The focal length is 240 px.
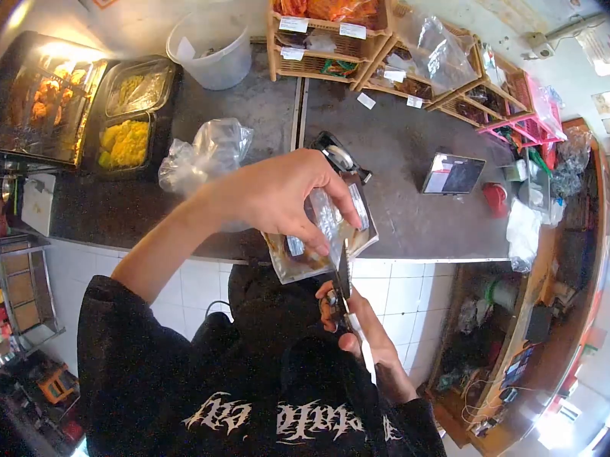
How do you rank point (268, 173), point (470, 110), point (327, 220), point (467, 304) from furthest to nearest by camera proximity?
point (467, 304)
point (470, 110)
point (327, 220)
point (268, 173)

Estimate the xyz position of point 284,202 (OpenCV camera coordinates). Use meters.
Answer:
(-0.017, -0.021, 0.189)

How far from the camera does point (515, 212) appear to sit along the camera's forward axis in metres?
0.769

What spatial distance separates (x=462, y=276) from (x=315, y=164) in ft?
6.172

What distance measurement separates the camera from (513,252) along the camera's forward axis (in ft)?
2.670

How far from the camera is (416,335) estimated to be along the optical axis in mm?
1694

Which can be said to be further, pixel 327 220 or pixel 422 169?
pixel 422 169

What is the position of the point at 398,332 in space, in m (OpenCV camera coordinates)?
(0.767, 0.868, 1.710)

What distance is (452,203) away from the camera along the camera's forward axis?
2.602 feet

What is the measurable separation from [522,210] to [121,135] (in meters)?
1.697

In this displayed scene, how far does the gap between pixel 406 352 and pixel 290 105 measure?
6.718 ft

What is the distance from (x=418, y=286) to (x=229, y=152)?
1.660 m

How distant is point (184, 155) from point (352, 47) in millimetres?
601

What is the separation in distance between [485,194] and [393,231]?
502 mm

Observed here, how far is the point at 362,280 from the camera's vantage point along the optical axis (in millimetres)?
1657

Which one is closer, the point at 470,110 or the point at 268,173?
the point at 268,173

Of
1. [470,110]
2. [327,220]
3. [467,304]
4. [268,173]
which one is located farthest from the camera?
[467,304]

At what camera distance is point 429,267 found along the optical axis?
164.2cm

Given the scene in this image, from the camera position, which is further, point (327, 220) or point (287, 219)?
point (327, 220)

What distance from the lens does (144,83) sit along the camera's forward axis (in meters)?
0.581

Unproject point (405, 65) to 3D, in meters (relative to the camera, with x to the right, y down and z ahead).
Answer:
(0.305, -0.506, 0.549)

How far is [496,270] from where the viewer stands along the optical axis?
1355 millimetres

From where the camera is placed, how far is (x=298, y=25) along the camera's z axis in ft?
1.188
